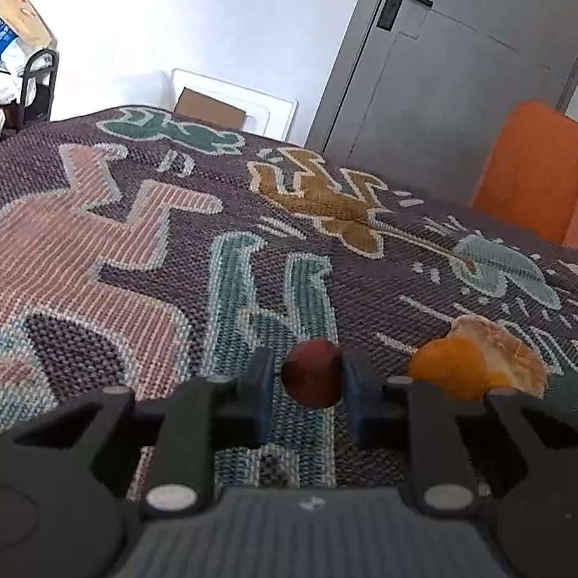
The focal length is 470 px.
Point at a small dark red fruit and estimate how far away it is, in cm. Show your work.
Location: (312, 373)
Edge pixels: (311, 338), (311, 408)
Size in the image = 408 - 338 = 70 px
Real size ≈ 2.2 cm
Depth = focal length * real size / size in the image = 470 * 2.2 / 70 = 14.8 cm
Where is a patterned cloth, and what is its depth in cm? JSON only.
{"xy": [63, 255], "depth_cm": 20.9}
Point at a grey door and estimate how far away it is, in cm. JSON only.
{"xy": [476, 1], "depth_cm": 142.9}
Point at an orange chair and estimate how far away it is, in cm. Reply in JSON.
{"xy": [571, 192], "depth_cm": 77.1}
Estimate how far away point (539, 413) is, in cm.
8.5
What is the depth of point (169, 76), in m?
1.533
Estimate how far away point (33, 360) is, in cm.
15.2
